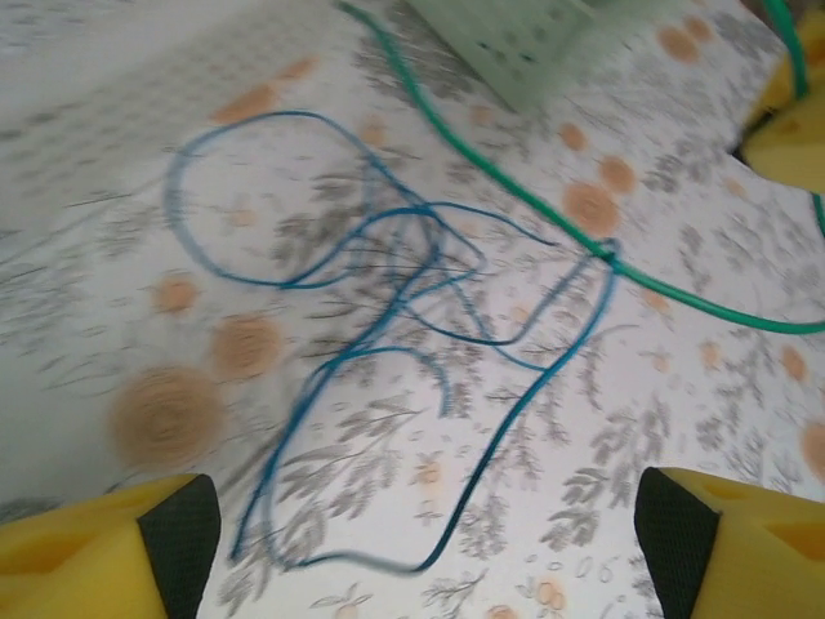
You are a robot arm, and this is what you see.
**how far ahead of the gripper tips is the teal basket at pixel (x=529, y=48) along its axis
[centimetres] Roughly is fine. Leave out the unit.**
25

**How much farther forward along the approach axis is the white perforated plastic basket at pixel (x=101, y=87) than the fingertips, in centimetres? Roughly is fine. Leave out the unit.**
19

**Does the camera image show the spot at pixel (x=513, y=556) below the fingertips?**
yes

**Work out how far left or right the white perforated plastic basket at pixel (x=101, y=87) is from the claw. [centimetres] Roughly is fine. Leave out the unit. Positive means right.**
-15

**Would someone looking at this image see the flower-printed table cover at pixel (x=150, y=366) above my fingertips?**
yes

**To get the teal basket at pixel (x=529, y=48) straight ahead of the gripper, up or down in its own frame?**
up

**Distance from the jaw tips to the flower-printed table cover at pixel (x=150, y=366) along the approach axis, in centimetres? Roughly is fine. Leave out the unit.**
10

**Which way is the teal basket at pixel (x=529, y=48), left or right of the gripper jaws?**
right

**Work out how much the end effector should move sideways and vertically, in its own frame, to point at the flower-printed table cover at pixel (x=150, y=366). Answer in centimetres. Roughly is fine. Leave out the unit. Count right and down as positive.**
(-11, 4)

